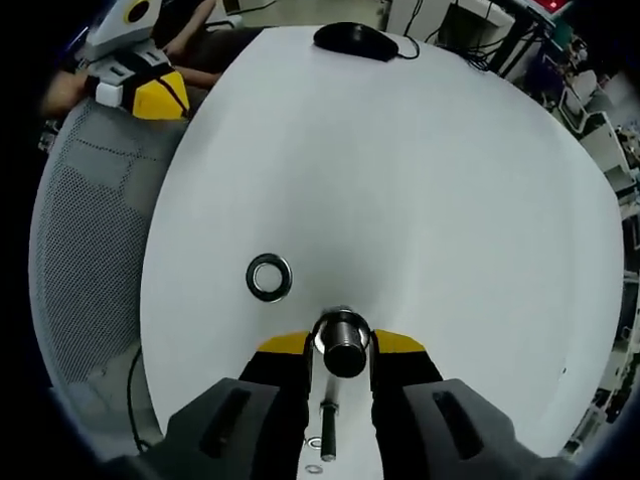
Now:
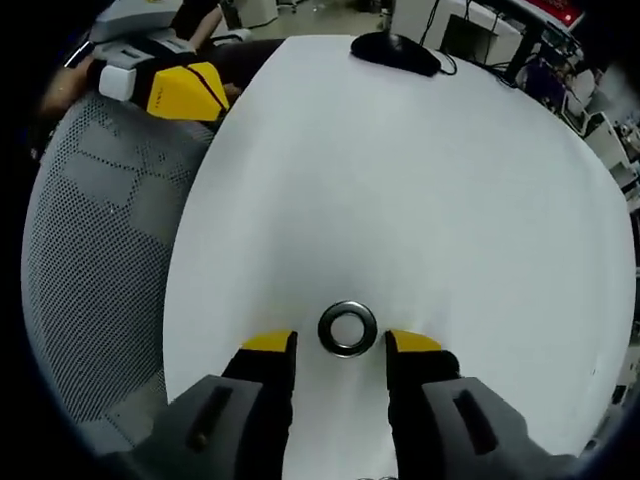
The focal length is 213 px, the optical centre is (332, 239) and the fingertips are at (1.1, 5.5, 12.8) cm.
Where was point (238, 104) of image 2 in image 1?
[211, 96]
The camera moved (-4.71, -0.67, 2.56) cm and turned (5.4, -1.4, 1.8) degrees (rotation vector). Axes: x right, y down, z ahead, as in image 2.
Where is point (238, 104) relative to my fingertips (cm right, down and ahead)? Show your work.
In image 1: (211, 96)
Lens distortion: too large to triangulate
Estimated depth ≈ 17.5 cm
Right of the camera ≈ -9.8 cm
Down from the camera ≈ -14.3 cm
Offset = (right, down, depth) - fingertips = (-9.8, -14.3, 17.5) - (1.1, 5.5, 12.8) = (-10.9, -19.8, 4.7) cm
Would the fingertips close on that exact spot? no
